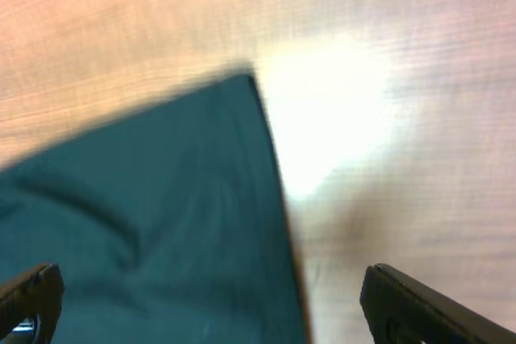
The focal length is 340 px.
distance from camera to the garment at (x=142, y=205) ... 26.1 centimetres
the garment lateral position vs fingertips ... left by 5.4 centimetres
